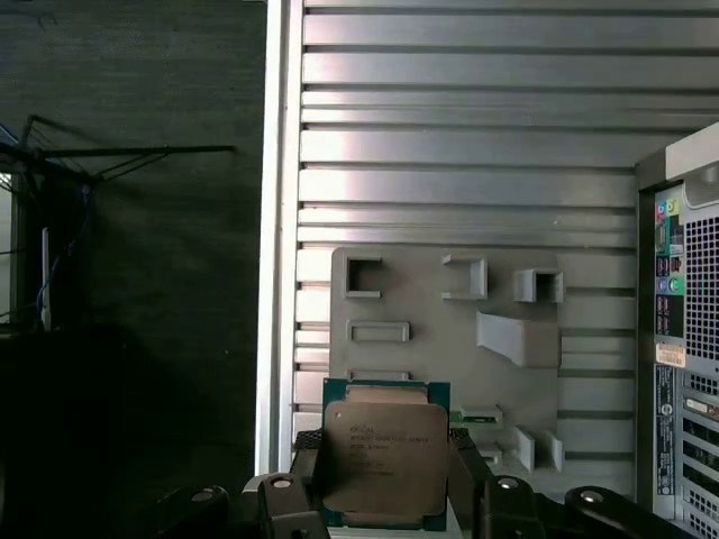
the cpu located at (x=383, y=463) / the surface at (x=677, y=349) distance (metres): 0.35
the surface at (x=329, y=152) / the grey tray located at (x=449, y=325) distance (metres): 0.21
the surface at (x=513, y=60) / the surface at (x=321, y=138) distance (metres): 0.21
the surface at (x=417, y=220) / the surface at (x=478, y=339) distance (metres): 0.13
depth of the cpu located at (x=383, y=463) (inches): 6
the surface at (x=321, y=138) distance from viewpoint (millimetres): 445
